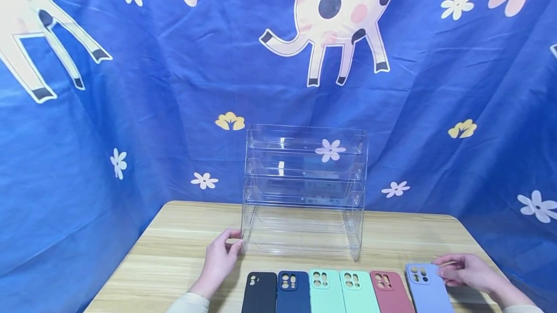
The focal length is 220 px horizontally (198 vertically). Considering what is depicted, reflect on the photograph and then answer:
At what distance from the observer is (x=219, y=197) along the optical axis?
2.509 feet

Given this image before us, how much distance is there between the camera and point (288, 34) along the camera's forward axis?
434 mm

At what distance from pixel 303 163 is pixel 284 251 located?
0.284 meters

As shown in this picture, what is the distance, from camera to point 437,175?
653mm

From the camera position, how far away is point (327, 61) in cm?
47.2

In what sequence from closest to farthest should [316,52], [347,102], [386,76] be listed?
1. [316,52]
2. [386,76]
3. [347,102]

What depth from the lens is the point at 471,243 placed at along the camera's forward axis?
0.648 metres

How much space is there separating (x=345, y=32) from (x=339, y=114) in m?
0.211

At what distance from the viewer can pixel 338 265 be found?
0.571m

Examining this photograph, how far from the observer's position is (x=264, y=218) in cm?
69.2

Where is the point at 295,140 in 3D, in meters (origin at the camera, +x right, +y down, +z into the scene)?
(0.049, -0.050, 0.626)

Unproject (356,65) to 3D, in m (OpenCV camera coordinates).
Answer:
(0.181, -0.236, 0.505)

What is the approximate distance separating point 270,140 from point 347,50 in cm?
30.6

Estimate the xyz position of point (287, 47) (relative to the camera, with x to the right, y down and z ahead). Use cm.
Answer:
(1.9, -24.6, 45.0)

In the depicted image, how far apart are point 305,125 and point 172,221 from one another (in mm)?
504

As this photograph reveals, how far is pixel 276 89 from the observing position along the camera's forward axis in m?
0.517

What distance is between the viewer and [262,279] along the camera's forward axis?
530mm

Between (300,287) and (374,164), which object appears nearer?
(300,287)

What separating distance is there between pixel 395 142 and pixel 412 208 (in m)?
0.321

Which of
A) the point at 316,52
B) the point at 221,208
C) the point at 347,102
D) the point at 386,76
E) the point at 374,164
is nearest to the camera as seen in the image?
the point at 316,52

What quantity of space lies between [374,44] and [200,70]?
0.382 metres

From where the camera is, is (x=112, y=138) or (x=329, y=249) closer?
(x=112, y=138)
